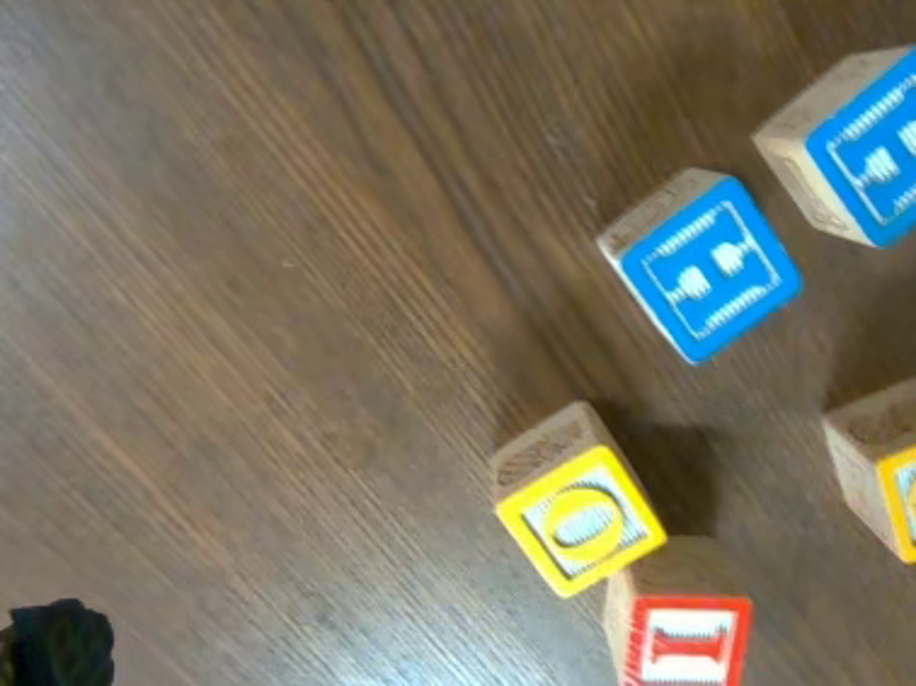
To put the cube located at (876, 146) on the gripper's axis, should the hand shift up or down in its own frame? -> up
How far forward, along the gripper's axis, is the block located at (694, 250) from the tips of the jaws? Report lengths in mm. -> approx. 88 mm
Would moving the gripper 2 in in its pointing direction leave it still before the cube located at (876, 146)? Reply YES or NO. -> YES
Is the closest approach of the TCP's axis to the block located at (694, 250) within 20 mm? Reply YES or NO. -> NO
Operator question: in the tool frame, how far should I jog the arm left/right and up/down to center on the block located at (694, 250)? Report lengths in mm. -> right: 42 mm, up: 21 mm
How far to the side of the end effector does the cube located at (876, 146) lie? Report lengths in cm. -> right: 7.8 cm
